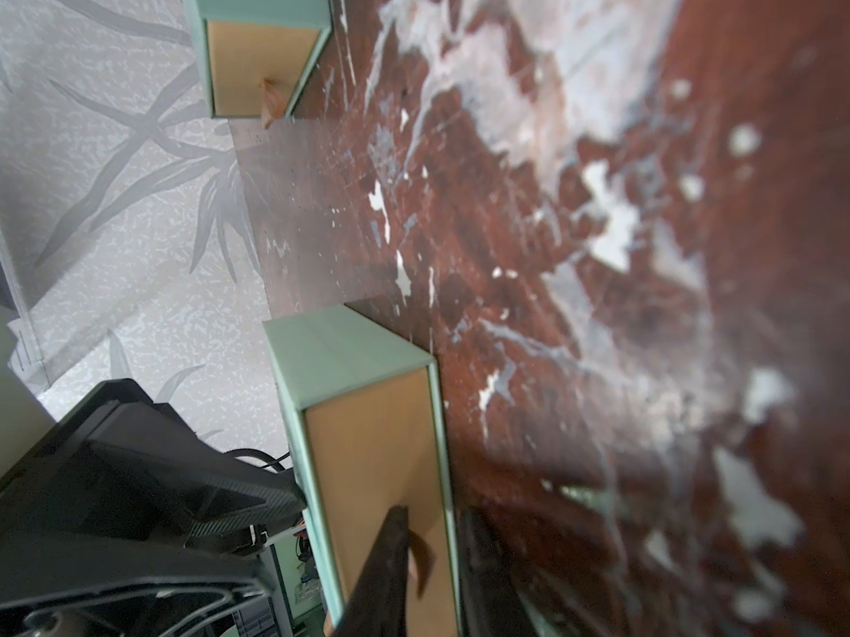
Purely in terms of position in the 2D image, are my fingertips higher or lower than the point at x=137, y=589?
higher
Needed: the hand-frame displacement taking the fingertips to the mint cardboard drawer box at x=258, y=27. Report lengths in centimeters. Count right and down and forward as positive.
[-5.0, -10.9, +6.4]
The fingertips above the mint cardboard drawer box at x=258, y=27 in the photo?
no
